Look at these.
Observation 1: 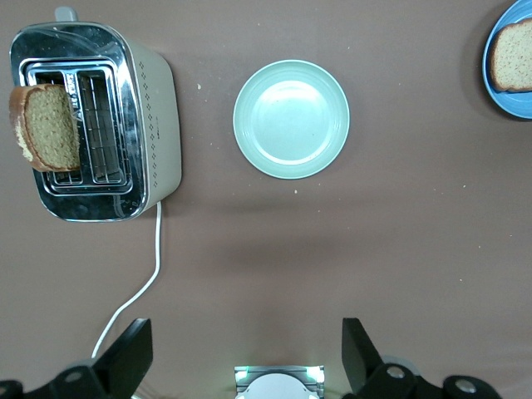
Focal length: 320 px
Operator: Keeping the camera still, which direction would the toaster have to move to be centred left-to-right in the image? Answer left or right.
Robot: right
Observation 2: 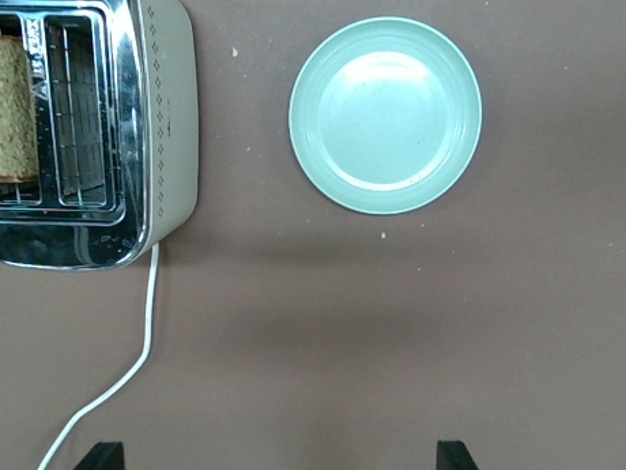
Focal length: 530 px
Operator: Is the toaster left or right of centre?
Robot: left
